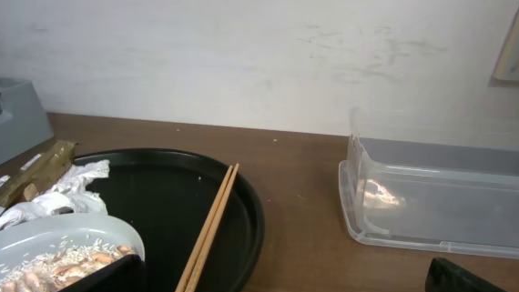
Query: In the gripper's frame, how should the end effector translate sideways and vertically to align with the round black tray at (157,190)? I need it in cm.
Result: left 18.0; down 13.7
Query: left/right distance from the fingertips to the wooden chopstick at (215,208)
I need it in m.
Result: left 0.085
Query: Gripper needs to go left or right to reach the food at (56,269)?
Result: left
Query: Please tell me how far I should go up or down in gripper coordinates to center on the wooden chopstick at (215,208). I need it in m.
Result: down 0.129
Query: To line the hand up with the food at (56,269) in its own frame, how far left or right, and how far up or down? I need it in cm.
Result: left 21.6; down 13.6
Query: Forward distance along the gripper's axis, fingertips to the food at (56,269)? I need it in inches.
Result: 5.4
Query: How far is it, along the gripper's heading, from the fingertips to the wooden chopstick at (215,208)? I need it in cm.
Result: 23.1
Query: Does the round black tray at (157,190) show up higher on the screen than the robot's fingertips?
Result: yes
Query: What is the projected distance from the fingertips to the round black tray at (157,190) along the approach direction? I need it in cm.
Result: 28.9
